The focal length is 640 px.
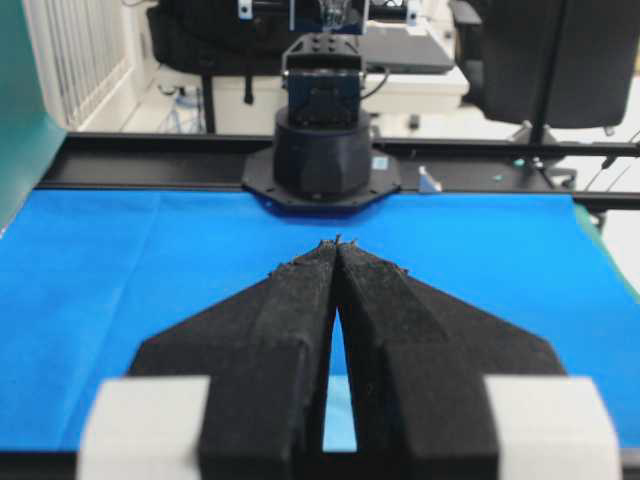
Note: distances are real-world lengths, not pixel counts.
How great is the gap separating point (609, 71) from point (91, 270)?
1.271 m

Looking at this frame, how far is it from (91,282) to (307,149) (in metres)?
0.274

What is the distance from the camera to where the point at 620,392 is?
0.531 metres

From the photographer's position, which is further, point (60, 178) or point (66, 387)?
point (60, 178)

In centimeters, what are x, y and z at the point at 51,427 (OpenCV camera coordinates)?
(-19.8, 14.8, 48.9)

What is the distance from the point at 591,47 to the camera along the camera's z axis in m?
1.417

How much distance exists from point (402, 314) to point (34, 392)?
1.651 ft

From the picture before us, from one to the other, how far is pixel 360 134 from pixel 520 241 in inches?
8.73

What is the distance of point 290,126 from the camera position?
28.50 inches

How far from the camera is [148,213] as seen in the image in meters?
0.785

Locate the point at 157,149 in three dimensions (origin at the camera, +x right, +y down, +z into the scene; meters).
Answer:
(-0.221, -0.127, 0.932)

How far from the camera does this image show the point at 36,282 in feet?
2.160

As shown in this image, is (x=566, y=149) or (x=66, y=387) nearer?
(x=66, y=387)

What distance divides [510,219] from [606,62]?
2.881 ft

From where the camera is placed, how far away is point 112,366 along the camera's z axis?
549 mm

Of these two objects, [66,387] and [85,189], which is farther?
[85,189]

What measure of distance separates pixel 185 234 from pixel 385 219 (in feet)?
0.784

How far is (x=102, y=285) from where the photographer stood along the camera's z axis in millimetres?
656

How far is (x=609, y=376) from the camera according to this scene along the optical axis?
1.794 ft

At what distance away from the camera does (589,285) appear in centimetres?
66.1

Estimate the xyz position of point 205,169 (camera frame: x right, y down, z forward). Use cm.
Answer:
(-14.2, -9.2, 88.0)
